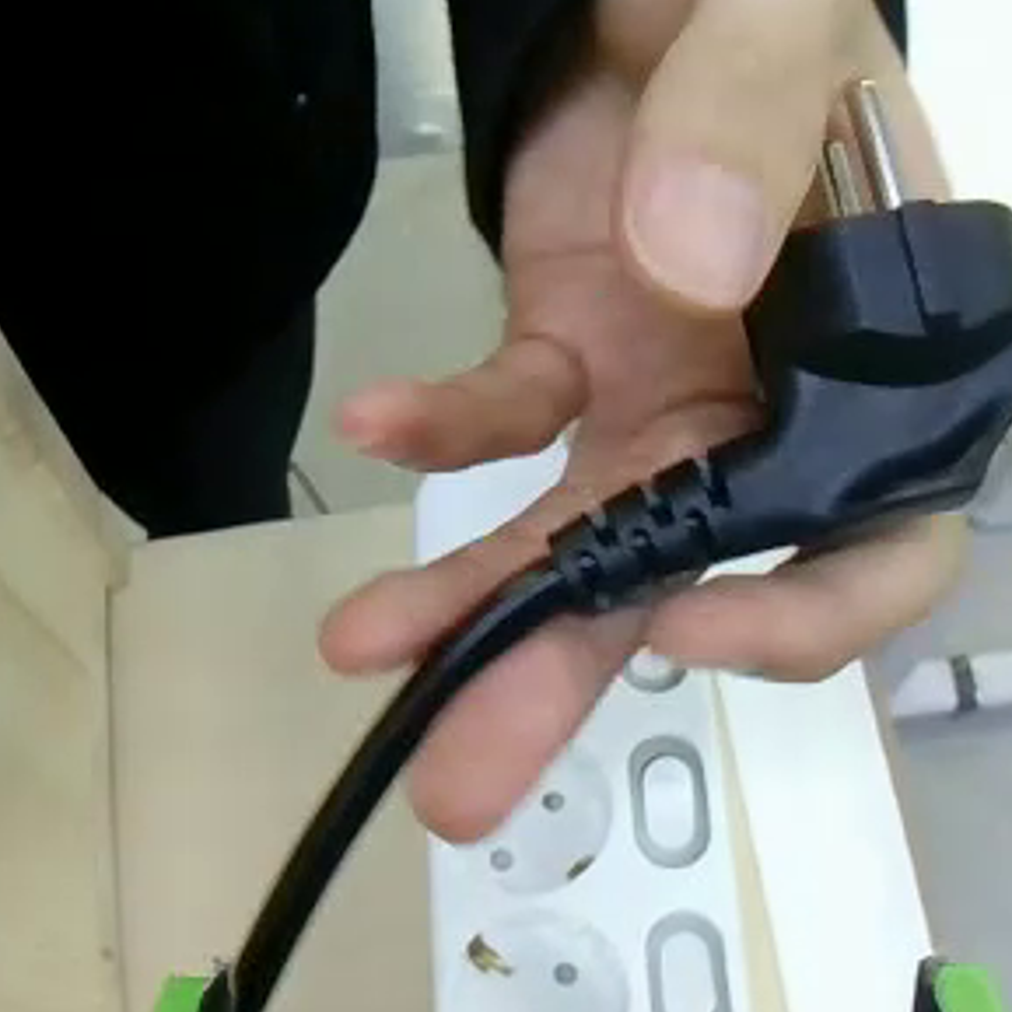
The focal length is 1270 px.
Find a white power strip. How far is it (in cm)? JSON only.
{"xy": [590, 978], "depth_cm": 26.8}
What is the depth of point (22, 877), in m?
0.247
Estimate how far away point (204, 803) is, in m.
0.321
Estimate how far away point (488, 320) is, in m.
1.562
